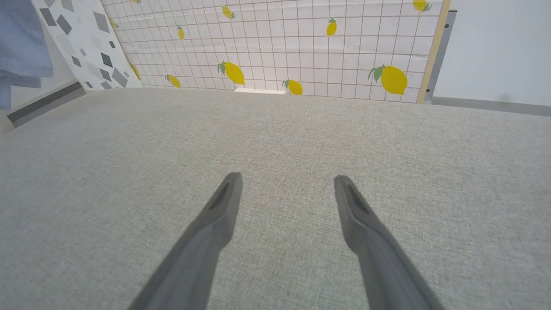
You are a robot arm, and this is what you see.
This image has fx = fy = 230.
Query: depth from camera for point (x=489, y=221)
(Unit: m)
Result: 0.148
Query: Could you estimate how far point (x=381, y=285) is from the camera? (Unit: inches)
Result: 2.5
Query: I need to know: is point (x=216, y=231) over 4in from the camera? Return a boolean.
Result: False
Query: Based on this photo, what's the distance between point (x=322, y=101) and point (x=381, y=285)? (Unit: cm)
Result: 29.0
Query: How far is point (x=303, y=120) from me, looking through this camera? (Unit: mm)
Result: 280
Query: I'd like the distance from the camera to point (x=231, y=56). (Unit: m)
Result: 0.888
